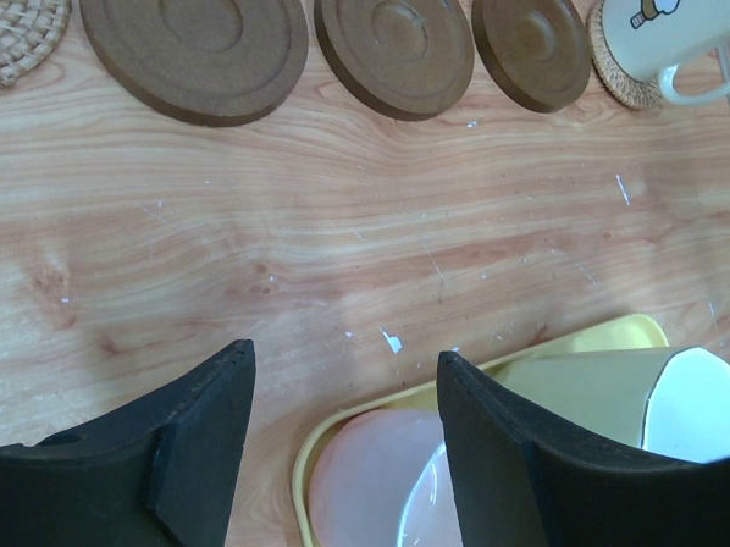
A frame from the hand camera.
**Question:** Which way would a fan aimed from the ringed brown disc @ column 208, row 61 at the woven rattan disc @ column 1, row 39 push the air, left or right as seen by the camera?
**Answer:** left

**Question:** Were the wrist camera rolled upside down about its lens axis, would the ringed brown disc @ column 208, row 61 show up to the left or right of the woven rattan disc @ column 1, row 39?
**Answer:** left

